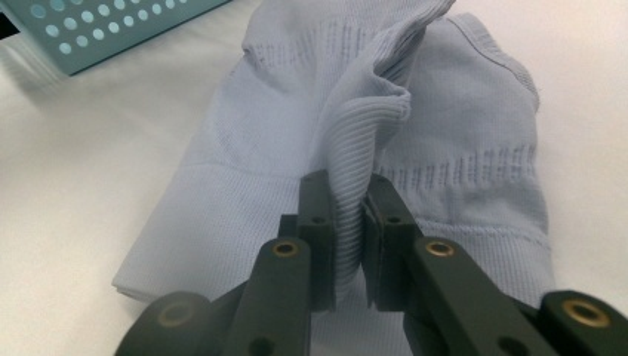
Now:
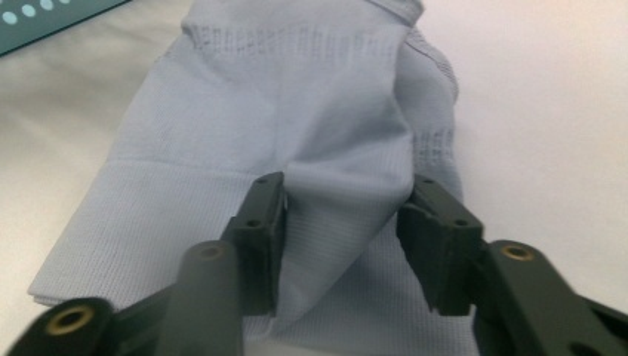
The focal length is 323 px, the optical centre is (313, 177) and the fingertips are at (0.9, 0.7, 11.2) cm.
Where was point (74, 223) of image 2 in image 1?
[152, 222]
